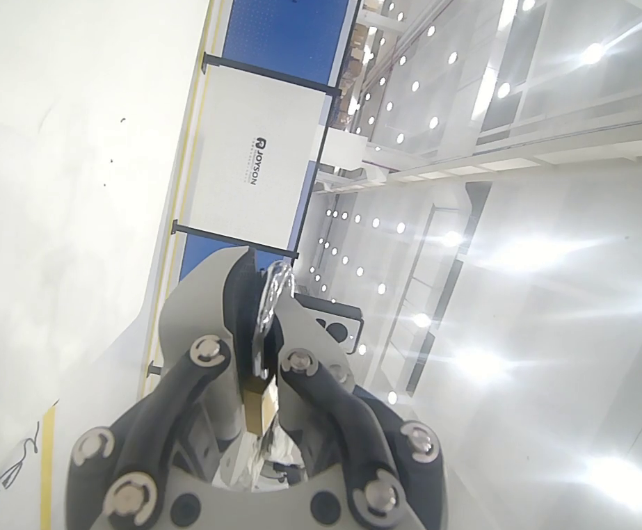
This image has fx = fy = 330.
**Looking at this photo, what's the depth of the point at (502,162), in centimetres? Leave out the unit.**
414.8

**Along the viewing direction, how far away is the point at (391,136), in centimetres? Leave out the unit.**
712.7

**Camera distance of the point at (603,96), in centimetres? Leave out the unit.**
315.5

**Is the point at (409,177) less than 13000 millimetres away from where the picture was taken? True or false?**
true

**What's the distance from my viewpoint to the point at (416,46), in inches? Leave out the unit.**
256.0

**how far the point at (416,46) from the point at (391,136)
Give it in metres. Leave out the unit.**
1.611

